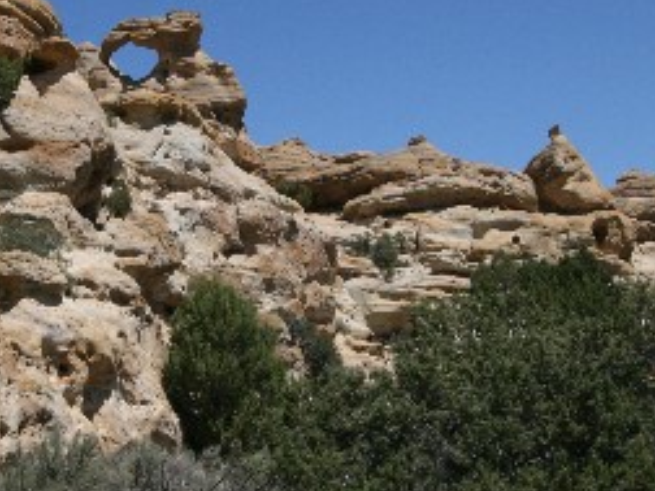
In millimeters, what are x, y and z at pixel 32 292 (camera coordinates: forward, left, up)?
(15115, 4234, -673)

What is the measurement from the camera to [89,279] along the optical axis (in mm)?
16564

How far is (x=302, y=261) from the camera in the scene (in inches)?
985

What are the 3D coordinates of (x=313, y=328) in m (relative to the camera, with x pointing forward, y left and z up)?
(23.63, 0.34, -1.82)

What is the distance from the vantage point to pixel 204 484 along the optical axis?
10.2m

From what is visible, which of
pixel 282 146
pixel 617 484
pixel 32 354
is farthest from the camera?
pixel 282 146

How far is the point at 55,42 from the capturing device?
21.7 m

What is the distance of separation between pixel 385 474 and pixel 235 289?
833cm

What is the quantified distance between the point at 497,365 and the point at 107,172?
28.2 ft

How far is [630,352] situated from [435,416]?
312cm

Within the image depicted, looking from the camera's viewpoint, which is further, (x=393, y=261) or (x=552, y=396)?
(x=393, y=261)

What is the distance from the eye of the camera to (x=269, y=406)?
1783 centimetres

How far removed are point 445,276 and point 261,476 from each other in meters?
18.8

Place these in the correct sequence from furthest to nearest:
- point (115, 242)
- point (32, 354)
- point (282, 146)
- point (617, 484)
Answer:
point (282, 146) > point (115, 242) > point (32, 354) > point (617, 484)

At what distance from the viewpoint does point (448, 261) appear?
107ft

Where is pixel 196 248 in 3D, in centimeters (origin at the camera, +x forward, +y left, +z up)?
(2170, 267, -5)

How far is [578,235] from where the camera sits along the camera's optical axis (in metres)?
37.2

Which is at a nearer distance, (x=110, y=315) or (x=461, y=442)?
(x=461, y=442)

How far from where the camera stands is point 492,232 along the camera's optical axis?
35556mm

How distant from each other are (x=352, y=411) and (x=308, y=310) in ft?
30.9

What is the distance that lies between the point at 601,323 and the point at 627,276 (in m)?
18.4

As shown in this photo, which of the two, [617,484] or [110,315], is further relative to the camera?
[110,315]

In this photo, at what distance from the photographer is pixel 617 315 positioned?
18425 mm
